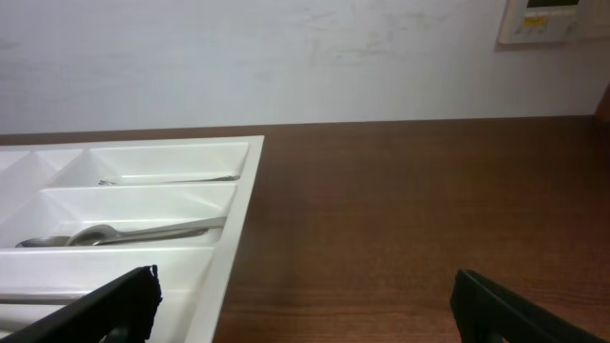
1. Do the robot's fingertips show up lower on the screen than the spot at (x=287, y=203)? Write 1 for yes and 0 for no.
1.
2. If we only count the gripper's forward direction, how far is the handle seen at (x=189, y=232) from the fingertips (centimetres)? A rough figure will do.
The handle seen at (x=189, y=232): 24 centimetres.
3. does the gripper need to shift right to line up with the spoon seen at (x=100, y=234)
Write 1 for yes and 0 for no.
0
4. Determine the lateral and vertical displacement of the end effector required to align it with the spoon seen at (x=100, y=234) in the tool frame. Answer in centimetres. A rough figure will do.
Aligning the claw with the spoon seen at (x=100, y=234) in the gripper's own frame takes 24 centimetres to the left and 15 centimetres down.
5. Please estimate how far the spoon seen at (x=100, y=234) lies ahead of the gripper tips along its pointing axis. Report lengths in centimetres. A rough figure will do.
Around 23 centimetres forward.
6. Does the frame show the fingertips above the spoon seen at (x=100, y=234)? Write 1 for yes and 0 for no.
0.
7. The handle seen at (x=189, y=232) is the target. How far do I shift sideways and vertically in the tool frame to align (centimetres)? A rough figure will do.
Shift 14 centimetres to the left and 15 centimetres down.
